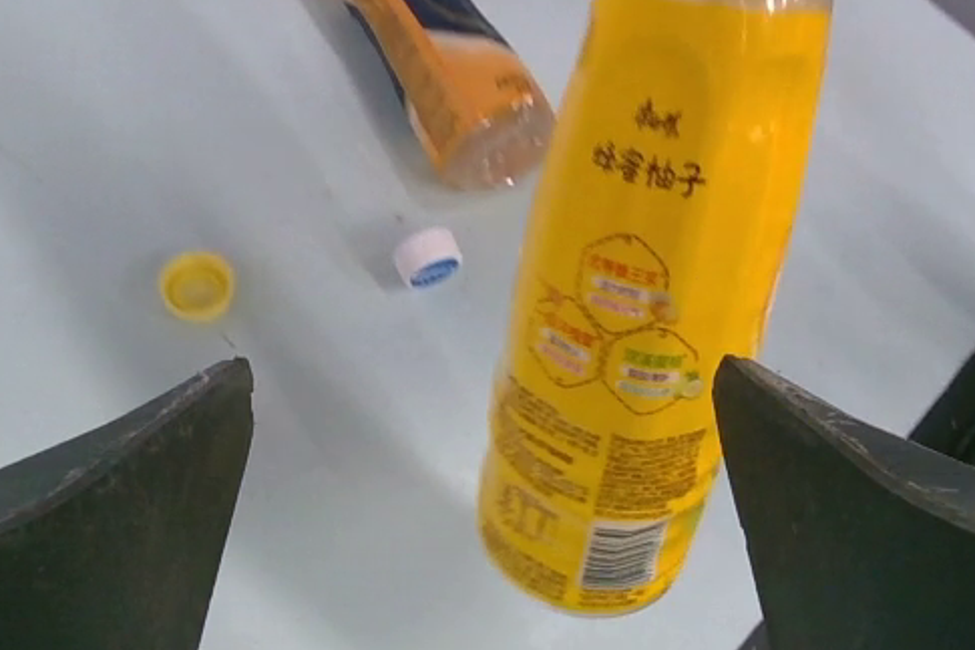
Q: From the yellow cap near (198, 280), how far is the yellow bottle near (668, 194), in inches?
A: 9.7
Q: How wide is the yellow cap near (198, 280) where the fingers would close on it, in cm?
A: 3.1
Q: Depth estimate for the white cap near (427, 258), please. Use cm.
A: 35.5
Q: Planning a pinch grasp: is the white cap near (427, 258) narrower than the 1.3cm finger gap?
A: no
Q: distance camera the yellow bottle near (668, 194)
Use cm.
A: 16.2
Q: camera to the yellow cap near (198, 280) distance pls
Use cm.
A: 34.4
